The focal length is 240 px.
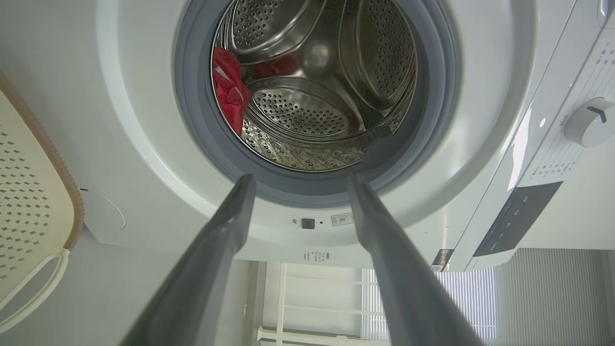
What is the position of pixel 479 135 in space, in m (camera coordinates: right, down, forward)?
(0.220, -0.041, 0.295)

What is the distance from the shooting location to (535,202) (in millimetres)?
343

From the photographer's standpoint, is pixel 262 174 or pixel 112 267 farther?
pixel 112 267

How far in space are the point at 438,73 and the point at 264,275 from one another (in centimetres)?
199.2

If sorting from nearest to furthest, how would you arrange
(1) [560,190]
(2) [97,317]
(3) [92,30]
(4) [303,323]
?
(3) [92,30]
(1) [560,190]
(2) [97,317]
(4) [303,323]

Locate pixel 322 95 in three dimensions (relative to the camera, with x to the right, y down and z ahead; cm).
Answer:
(4.8, -20.5, 67.9)

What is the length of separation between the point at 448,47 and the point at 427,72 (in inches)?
1.22

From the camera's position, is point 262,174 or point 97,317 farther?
point 97,317

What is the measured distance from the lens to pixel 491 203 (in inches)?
13.27

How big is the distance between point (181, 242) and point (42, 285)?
257 mm

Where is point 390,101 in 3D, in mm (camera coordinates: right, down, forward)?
(232, -179, 642)

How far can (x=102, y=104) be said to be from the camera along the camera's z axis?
0.306 metres

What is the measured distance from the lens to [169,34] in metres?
0.272

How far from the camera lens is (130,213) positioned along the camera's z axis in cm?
42.2

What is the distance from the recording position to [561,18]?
0.691 ft

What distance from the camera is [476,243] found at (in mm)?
387

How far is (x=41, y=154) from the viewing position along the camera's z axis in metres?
0.298

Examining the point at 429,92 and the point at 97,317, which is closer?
the point at 429,92

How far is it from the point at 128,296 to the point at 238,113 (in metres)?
0.578

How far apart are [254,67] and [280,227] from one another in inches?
17.79

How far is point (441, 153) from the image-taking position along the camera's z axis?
0.316 meters

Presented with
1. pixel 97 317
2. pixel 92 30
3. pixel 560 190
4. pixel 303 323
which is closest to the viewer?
pixel 92 30

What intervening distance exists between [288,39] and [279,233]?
0.477m
